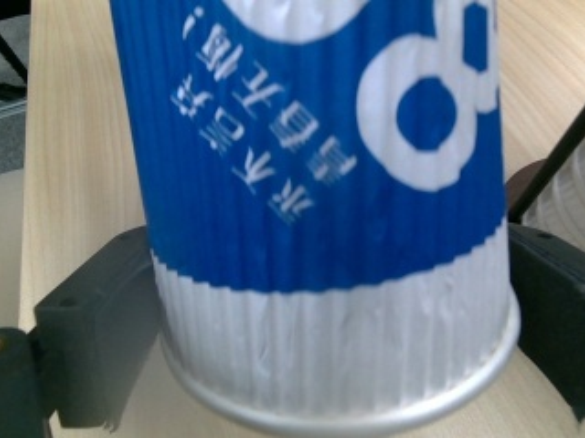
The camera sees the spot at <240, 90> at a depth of 4.3 centimeters.
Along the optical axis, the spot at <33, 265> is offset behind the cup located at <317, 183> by 16.8 centimeters.
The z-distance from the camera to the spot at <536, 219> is 17.4 centimeters.
